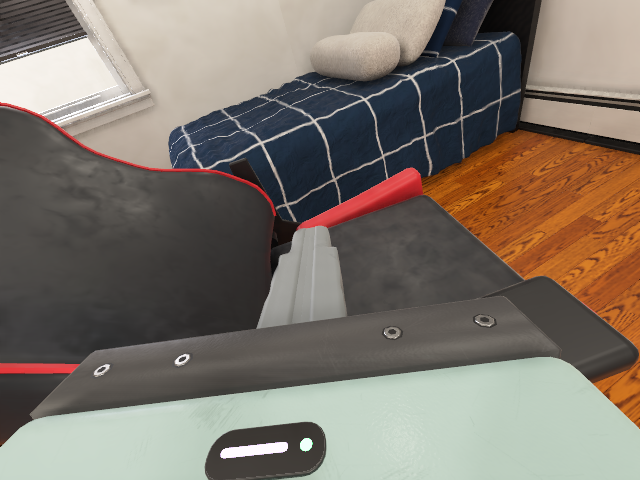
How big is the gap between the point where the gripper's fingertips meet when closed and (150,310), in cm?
27.5

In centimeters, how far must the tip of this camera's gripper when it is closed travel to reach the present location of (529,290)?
18.1

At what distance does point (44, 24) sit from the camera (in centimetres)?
154.1

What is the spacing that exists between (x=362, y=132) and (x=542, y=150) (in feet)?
3.550

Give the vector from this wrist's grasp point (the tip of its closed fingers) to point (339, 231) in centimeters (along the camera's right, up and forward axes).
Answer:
(5.0, 2.3, 49.6)

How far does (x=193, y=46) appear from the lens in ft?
6.082

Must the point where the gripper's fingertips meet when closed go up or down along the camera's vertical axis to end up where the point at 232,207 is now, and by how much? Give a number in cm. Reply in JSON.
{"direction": "up", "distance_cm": 7.0}

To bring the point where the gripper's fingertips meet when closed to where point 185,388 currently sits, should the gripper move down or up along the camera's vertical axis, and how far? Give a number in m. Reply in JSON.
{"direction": "down", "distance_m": 0.029}

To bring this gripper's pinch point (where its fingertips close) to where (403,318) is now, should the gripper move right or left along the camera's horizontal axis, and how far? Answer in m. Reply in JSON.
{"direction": "right", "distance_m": 0.024}

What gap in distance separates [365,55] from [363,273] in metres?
1.282

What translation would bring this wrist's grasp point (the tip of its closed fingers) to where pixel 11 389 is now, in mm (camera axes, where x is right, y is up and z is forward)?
(-237, -114, 40)

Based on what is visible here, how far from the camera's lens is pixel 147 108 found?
1907 millimetres

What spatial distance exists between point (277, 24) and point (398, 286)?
2.199 m

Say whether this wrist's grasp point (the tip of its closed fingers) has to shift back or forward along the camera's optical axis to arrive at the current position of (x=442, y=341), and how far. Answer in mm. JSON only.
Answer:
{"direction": "back", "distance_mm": 124}

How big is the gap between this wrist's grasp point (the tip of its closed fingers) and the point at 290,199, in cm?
120.8

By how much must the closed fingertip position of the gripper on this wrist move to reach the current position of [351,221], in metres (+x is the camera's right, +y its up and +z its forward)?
(0.080, 0.048, 0.514)

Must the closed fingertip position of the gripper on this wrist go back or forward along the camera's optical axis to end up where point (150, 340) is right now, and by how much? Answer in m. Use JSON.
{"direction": "forward", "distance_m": 0.112}

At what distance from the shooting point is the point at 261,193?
2.127 ft

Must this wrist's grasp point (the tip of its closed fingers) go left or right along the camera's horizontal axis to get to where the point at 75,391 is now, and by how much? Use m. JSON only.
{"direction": "left", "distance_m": 0.052}

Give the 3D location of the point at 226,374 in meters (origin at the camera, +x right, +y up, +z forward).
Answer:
(-0.020, -0.029, 0.063)
